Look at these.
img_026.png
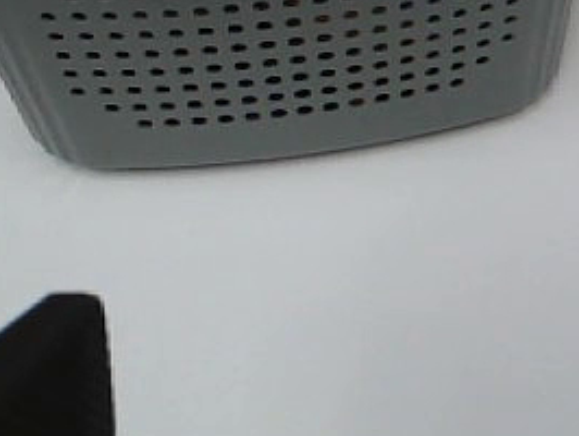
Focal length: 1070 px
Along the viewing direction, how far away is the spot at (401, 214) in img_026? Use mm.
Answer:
435mm.
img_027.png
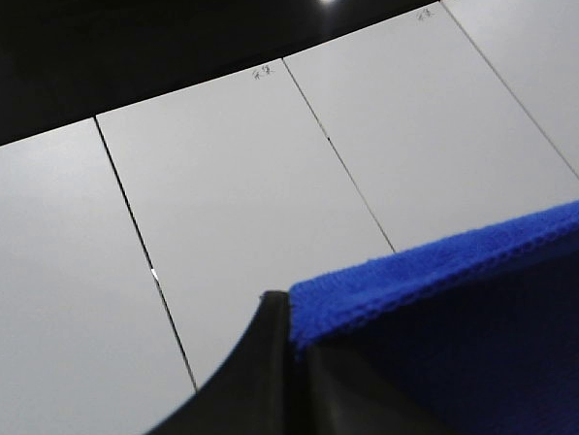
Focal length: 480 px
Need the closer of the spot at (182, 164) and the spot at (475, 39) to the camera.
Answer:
The spot at (182, 164).
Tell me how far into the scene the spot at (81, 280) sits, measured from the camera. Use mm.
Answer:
801mm.
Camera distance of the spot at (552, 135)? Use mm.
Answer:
1011mm.
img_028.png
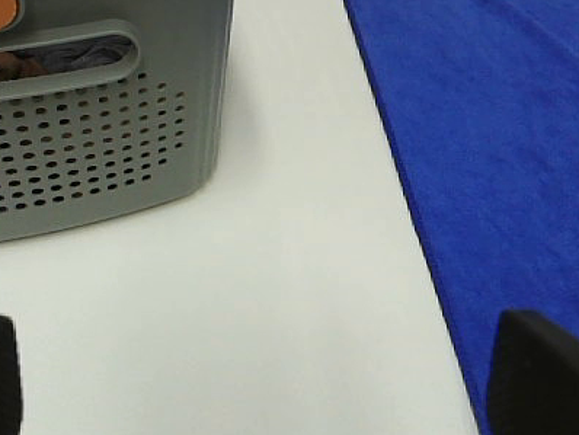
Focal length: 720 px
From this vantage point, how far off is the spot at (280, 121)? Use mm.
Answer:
517mm.
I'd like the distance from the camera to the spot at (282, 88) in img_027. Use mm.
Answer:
995mm.
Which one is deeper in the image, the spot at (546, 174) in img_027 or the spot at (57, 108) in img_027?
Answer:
The spot at (57, 108) in img_027.
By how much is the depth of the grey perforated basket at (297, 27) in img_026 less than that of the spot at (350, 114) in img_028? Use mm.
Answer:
151mm.
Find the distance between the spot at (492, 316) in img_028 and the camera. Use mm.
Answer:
433mm.
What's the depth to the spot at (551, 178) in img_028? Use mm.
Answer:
508mm.
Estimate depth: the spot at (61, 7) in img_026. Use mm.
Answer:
369mm.
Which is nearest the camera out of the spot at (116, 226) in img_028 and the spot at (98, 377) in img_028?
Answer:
The spot at (98, 377) in img_028.
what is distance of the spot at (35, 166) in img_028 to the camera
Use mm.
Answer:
379mm.
